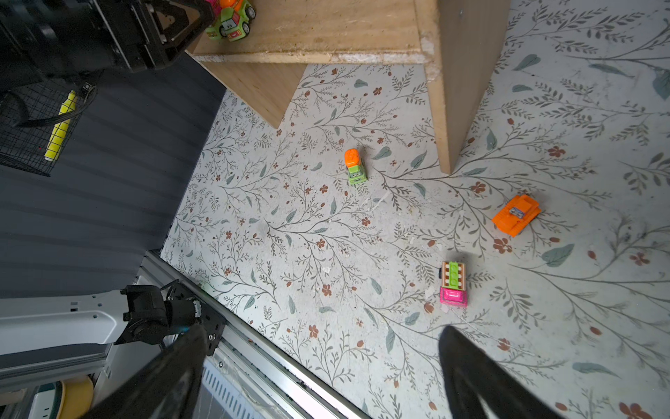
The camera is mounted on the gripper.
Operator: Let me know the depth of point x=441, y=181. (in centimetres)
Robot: 34.5 cm
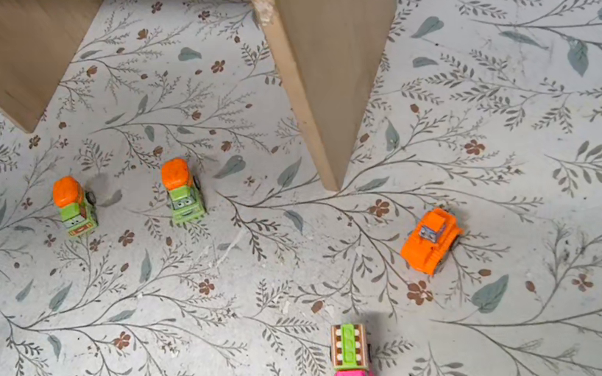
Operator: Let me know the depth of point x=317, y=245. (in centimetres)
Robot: 42.1 cm
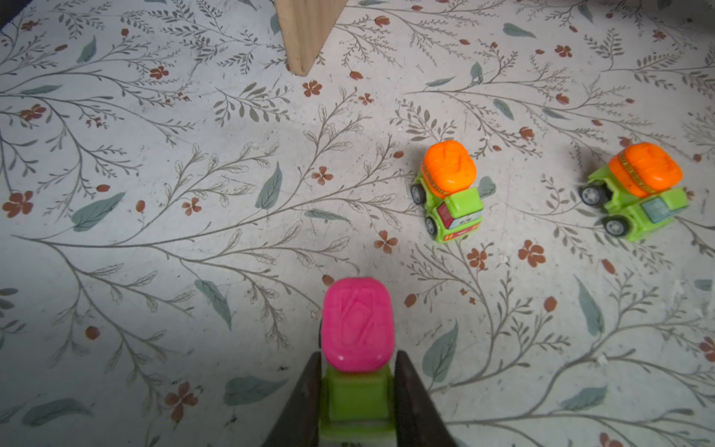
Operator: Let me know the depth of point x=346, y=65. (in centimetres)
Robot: 21.8 cm
